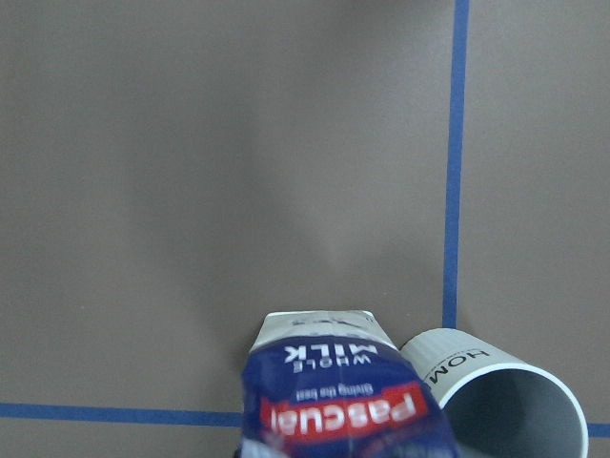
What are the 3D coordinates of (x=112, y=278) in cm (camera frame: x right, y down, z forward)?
(-13.3, 3.2, 30.7)

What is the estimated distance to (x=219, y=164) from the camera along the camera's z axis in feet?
1.011

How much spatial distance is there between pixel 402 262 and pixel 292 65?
0.159 metres

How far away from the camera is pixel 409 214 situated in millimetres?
314

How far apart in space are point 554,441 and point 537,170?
7.07 inches

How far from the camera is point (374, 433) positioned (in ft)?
0.519

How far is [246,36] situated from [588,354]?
33.4 cm

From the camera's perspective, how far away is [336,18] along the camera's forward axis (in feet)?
1.018

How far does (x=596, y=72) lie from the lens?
1.042 ft

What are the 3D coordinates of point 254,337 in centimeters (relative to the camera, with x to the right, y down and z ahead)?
(-3.6, 7.4, 31.0)

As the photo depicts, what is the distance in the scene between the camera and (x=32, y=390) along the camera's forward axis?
1.002 feet

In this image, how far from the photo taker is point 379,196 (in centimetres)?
31.3

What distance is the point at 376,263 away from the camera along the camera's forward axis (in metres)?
0.313

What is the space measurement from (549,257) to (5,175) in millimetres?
386

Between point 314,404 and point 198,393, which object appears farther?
point 198,393

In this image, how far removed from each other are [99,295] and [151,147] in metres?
0.108

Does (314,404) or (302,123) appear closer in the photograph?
(314,404)

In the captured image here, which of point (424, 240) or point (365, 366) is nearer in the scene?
point (365, 366)

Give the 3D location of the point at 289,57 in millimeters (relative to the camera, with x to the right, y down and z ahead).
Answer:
(-11, -121, 309)

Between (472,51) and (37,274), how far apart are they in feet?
1.120

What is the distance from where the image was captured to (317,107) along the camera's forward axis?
1.018 feet
